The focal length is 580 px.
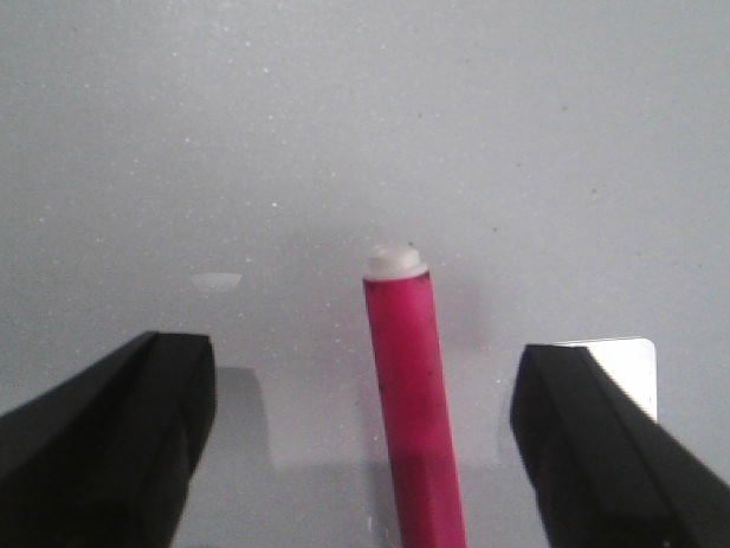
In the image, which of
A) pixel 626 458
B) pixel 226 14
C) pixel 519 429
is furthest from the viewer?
pixel 226 14

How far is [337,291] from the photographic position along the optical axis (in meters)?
0.143

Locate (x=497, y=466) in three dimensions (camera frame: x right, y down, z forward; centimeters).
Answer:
(3.3, 4.9, 14.9)

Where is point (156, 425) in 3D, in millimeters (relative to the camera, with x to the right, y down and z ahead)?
(-29, 21, 83)

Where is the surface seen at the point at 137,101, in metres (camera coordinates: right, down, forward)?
(-0.053, -0.041, 0.136)

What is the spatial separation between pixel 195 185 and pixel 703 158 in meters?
0.124

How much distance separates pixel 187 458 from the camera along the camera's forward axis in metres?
0.092

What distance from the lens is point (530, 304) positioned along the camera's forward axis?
14.5cm

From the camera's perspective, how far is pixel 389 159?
0.140 meters

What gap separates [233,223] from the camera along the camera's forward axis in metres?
0.140

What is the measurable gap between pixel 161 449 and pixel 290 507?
0.252 ft

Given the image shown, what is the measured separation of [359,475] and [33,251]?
0.095 meters

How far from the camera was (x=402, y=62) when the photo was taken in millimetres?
137

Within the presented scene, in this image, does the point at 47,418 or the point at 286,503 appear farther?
the point at 286,503

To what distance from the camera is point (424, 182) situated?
0.462 feet

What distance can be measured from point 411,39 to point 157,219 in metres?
0.074

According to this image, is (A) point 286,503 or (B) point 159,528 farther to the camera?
(A) point 286,503

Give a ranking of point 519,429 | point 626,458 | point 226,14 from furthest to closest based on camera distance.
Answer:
point 226,14, point 519,429, point 626,458

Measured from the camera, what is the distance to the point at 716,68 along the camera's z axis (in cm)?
14.0

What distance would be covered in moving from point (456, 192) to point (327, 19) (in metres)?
0.051

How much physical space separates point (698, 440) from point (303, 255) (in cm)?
11.1

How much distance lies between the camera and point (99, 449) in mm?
79

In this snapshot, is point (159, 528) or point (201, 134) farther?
point (201, 134)
